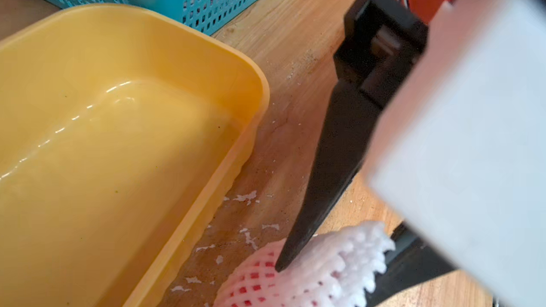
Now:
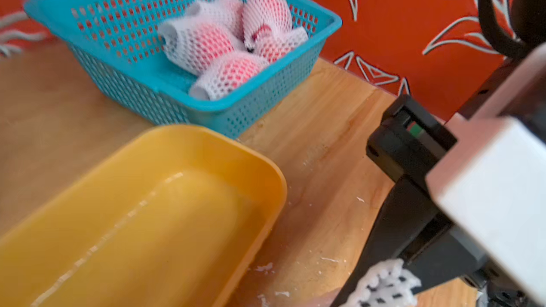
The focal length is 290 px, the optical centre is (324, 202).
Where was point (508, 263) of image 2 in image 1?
moved
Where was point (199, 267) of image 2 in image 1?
[161, 198]
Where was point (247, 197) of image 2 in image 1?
[219, 112]
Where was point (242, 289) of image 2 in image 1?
[219, 223]
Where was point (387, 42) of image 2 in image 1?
out of view
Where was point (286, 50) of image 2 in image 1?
out of view
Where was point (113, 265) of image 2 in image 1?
[39, 197]
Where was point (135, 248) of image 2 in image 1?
[69, 175]
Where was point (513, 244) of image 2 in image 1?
moved
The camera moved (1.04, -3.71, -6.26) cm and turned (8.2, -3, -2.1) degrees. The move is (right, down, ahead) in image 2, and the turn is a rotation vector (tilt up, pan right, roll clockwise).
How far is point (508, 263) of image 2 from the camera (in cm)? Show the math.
Same point in image 1: it moved, so can't triangulate
Depth: about 6.9 cm
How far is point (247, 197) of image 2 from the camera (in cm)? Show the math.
Same point in image 1: (219, 112)
Lens distortion: small, but non-square pixels can throw off triangulation
Depth: about 35.5 cm
